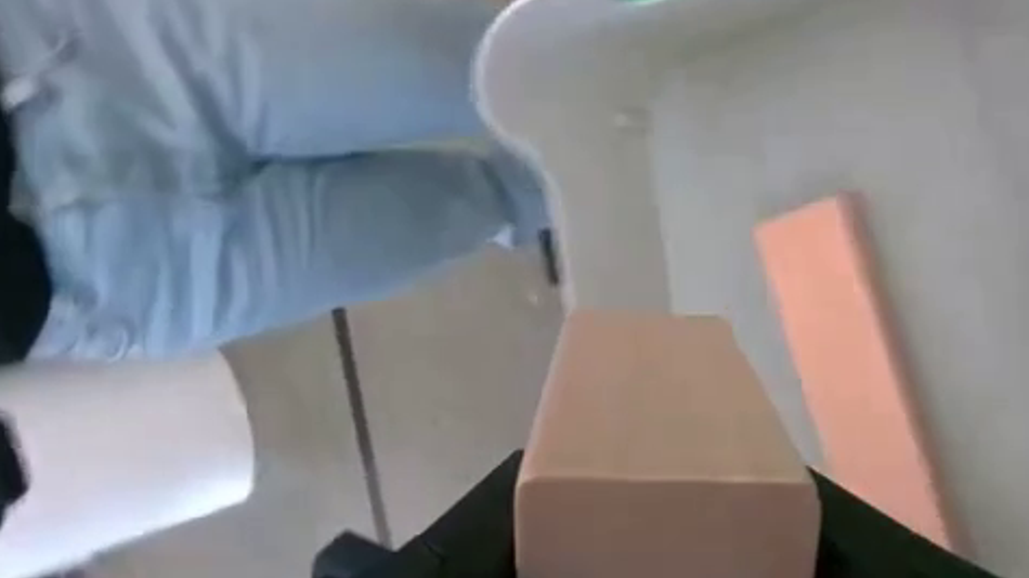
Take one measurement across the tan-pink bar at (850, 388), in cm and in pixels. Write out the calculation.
Actual span ≈ 3.6 cm
Opposite edges: (803, 403), (911, 370)
Span in pixels = √((911 − 803)² + (403 − 370)²) = 113 px
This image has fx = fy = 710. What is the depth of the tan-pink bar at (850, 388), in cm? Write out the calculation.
Distance from the camera = focal length × actual span / span in pixels = 710 × 3.6 / 113 = 22.6 cm
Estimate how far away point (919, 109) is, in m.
0.209
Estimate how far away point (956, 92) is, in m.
0.202
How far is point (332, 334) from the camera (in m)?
1.830
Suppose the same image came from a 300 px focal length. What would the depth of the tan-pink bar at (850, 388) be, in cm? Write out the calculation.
Distance from the camera = focal length × actual span / span in pixels = 300 × 3.6 / 113 = 9.6 cm
